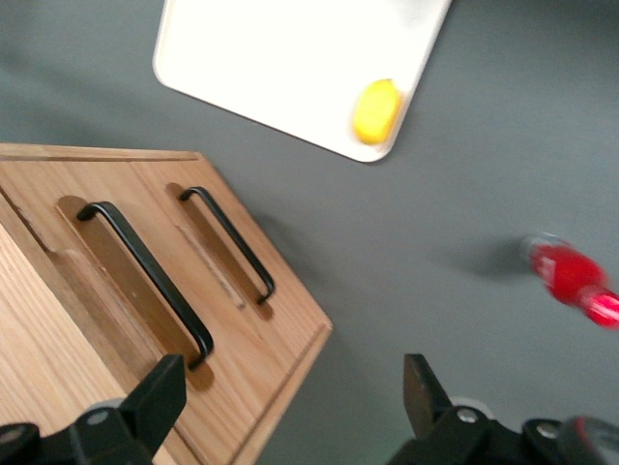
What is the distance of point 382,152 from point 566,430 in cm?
44.2

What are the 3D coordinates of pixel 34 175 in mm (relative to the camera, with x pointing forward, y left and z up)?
(321, 244, 50)

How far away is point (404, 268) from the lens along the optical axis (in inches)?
20.89

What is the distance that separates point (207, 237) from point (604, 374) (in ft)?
1.773

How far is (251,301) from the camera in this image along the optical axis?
450 millimetres

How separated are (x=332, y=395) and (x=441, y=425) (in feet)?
1.844

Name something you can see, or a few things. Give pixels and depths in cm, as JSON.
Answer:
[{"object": "boxy oak cabinet", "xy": [57, 319], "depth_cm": 26.7}]

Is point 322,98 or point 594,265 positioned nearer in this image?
point 594,265

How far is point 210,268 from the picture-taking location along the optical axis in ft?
1.410

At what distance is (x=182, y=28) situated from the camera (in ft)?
1.795

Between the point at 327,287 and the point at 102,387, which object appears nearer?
the point at 102,387

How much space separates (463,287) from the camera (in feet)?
1.679

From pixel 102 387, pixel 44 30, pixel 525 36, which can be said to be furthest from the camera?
pixel 44 30

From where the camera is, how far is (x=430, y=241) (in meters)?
0.512

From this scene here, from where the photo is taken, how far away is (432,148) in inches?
19.14

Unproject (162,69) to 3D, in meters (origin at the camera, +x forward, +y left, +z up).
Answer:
(0.570, 0.233, 0.252)

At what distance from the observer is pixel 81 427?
0.307ft

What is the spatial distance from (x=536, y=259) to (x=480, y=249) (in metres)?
0.075
